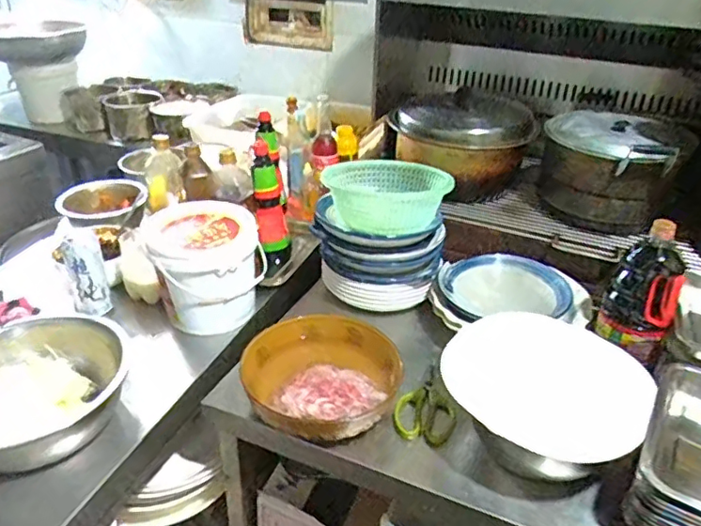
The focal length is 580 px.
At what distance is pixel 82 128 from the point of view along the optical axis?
2074 mm

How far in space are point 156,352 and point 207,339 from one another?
0.09 m

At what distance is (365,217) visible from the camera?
1123mm

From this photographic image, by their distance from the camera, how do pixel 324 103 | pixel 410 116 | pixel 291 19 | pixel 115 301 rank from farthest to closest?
pixel 291 19 → pixel 324 103 → pixel 410 116 → pixel 115 301

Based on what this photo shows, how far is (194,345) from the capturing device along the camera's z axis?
108.0 centimetres

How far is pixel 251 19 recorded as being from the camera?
204.8 cm

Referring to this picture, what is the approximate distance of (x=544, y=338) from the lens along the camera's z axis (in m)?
1.00

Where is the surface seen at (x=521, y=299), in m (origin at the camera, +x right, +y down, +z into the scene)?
(0.362, 0.076, 1.226)

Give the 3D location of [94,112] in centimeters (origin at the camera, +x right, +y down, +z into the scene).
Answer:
(-89.1, -52.5, 201.8)

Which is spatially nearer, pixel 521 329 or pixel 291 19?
pixel 521 329

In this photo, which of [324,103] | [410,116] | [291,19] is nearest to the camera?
[410,116]

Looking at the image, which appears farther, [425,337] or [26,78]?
[26,78]

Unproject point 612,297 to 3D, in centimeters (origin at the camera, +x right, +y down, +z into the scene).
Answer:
(45.1, 5.9, 99.9)

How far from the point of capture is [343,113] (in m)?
2.05

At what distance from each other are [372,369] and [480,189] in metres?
0.58

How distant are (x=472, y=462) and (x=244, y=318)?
1.639 ft

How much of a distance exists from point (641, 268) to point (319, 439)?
57.3cm

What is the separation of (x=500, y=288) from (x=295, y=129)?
2.319 feet

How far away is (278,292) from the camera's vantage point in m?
1.18

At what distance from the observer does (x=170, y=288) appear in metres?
1.03

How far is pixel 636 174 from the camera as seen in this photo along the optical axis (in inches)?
44.64

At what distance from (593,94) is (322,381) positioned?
104.2 cm

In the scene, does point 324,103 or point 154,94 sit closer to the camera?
point 324,103
